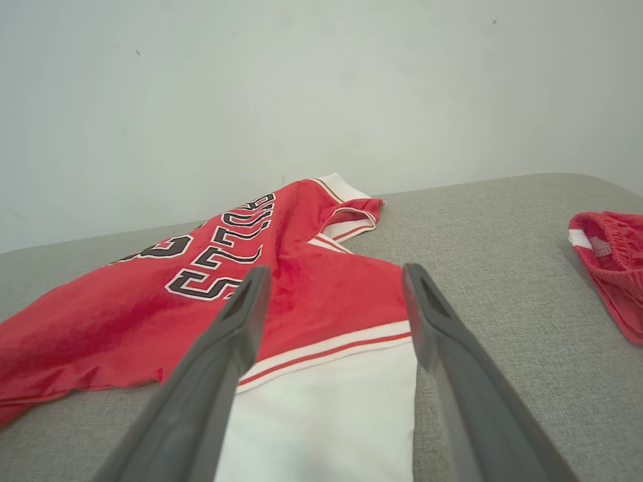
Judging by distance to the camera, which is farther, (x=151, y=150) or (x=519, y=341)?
(x=151, y=150)

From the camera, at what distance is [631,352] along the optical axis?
0.581 ft

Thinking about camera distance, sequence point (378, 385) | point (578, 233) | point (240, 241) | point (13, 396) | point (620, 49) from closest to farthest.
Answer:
point (378, 385) < point (13, 396) < point (578, 233) < point (240, 241) < point (620, 49)

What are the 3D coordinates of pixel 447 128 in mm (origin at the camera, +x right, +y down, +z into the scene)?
(224, -200, 579)

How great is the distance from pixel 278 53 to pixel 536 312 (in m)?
0.54

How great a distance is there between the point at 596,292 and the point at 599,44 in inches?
19.98

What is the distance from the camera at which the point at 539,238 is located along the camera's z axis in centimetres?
29.2

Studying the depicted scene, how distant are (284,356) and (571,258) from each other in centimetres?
24.9

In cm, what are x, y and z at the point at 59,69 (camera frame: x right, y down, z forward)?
(-44.8, -29.4, 60.3)

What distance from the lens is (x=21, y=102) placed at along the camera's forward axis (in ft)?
2.07

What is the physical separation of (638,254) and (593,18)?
0.48 metres

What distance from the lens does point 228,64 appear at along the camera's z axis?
0.57 m

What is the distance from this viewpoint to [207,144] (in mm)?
634

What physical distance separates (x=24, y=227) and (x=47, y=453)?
732 millimetres

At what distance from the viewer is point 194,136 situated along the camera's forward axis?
0.63 metres

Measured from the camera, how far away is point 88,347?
0.25 m

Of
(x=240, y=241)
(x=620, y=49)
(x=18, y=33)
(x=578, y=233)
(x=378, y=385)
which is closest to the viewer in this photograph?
(x=378, y=385)

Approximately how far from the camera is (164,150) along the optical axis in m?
0.65

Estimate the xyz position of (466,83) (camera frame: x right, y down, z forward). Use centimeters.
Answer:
(24.2, -26.3, 54.6)

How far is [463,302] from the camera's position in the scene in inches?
9.35

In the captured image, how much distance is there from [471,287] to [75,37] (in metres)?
0.72

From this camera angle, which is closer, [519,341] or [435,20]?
[519,341]

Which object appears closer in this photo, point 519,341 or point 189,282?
point 519,341
